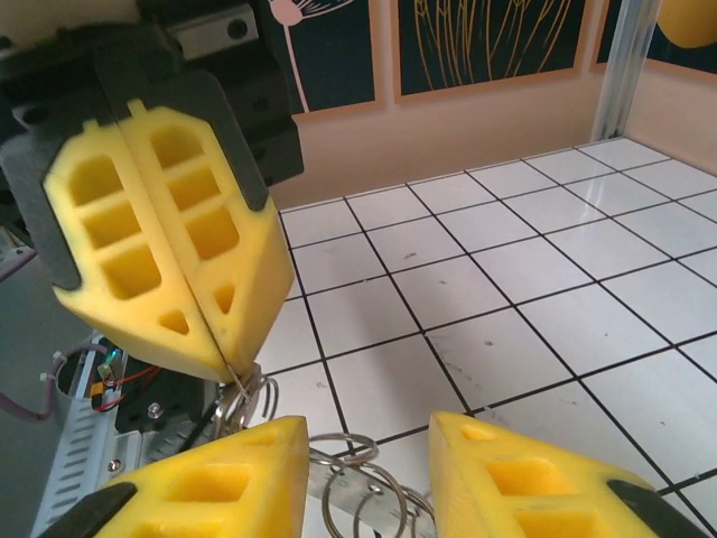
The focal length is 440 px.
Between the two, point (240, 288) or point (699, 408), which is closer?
point (240, 288)

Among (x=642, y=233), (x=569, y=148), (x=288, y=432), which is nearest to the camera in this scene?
(x=288, y=432)

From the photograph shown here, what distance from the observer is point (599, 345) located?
0.399 m

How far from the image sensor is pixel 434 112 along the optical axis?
2.346 feet

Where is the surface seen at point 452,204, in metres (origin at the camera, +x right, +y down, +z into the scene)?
(0.133, -0.098, 0.627)

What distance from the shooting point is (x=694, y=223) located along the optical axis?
53.6 centimetres

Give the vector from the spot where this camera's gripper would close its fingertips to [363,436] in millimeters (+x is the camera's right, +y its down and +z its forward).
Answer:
(2, 92, 250)

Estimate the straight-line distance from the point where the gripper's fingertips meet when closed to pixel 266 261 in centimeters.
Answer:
4.6

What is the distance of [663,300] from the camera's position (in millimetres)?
436

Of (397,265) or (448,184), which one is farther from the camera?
(448,184)

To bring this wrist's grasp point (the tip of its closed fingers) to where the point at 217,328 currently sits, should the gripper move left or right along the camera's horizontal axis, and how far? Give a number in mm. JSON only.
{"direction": "left", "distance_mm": 33}

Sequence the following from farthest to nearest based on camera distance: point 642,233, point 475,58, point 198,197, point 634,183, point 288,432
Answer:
point 475,58
point 634,183
point 642,233
point 198,197
point 288,432

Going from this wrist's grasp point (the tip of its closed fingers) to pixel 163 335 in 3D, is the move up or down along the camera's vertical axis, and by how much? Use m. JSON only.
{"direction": "up", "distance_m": 0.021}

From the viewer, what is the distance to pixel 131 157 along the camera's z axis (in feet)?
0.328

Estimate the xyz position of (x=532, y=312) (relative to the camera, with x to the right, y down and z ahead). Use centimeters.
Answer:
(17.5, 3.9, 44.2)

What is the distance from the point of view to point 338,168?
2.345 feet

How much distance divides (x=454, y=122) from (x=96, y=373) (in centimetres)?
62.1

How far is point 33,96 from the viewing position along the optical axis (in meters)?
0.107

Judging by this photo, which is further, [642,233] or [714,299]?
[642,233]

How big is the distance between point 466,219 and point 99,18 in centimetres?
52.1

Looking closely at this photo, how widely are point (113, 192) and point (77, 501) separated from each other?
0.330m

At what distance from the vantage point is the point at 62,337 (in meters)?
0.475

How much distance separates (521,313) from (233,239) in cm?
39.0

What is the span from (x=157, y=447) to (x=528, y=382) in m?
0.312

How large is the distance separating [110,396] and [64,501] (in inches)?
3.52

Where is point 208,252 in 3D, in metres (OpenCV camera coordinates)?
(-0.036, -0.005, 0.106)

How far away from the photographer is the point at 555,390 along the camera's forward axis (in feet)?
1.204
